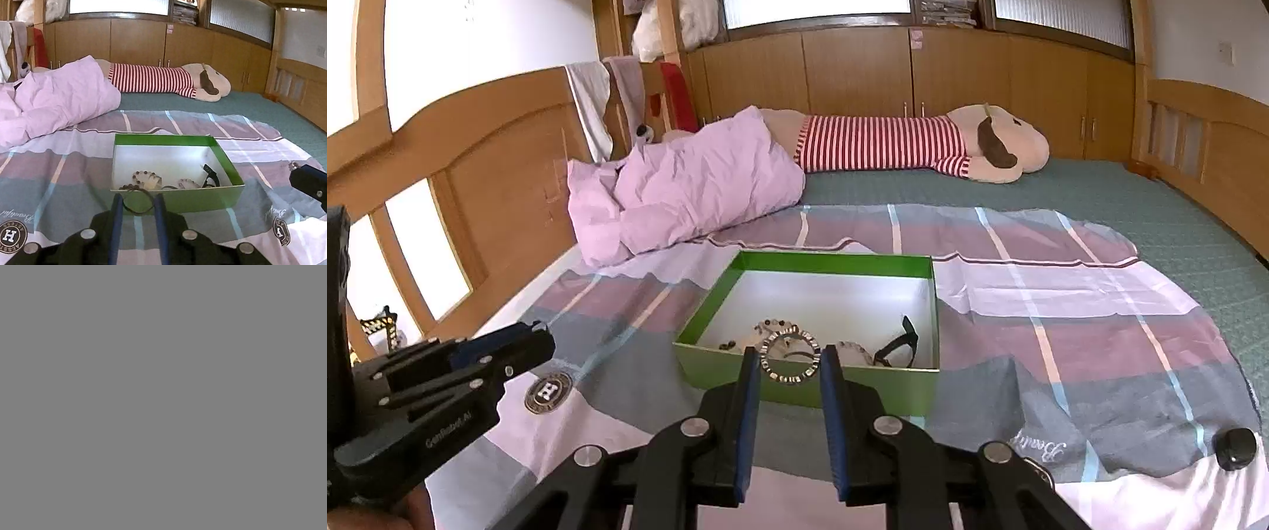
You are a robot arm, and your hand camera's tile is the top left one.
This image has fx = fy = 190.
Query: Which is more close to camera, the surface at (62, 177) or the striped plush toy at (168, 79)?
Result: surface at (62, 177)
Query: how far away is the surface at (60, 43) from the camera in this shot
[centimeters]
Result: 102.0
Query: What's the distance to the green box at (207, 198) from the camera position (centimeters)?
Result: 35.0
Query: Please report the distance between the lens and the pink quilt at (51, 100). [centimeters]
Result: 56.8
